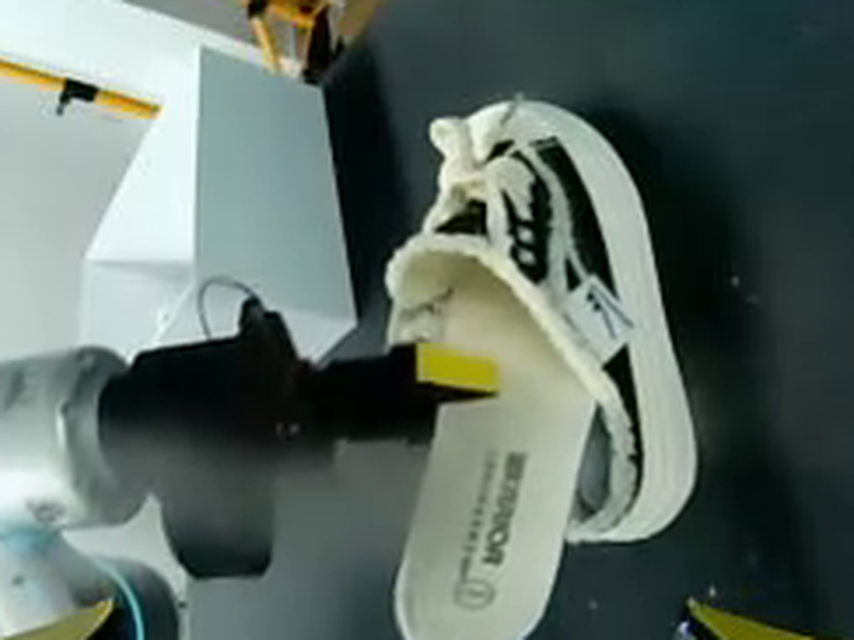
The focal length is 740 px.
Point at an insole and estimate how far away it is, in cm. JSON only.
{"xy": [477, 578], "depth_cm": 28.7}
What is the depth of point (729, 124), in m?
0.34
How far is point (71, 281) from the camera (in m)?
1.73
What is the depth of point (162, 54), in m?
2.06
